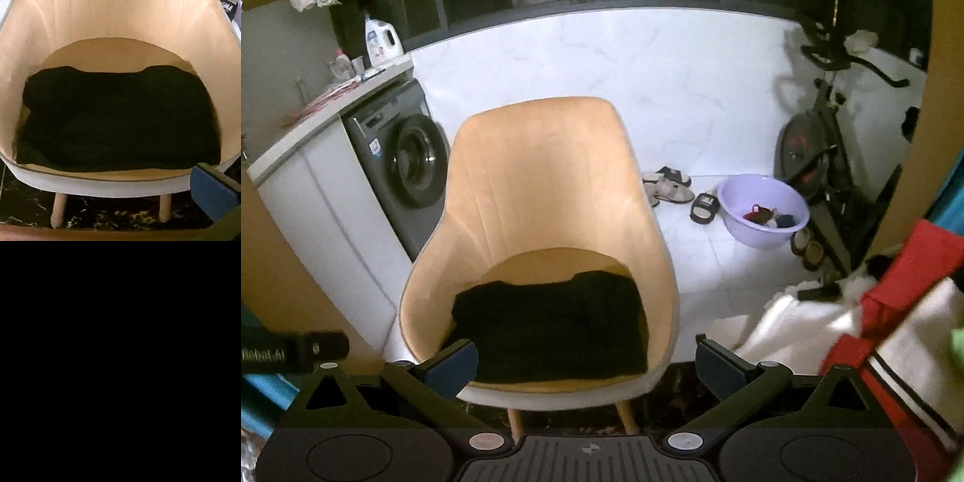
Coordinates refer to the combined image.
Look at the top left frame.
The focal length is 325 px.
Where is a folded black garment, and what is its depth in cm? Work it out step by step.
Position in the image: (119, 123)
Edge pixels: (26, 118), (216, 117)
Apparent span = √((216 − 26)² + (118 − 117)²) = 190 px
True span ≈ 40.6 cm
Distance = focal length × true span / apparent span = 325 × 40.6 / 190 = 69.4 cm
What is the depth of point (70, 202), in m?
0.930
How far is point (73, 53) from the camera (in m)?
0.776
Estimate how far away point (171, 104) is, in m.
0.685
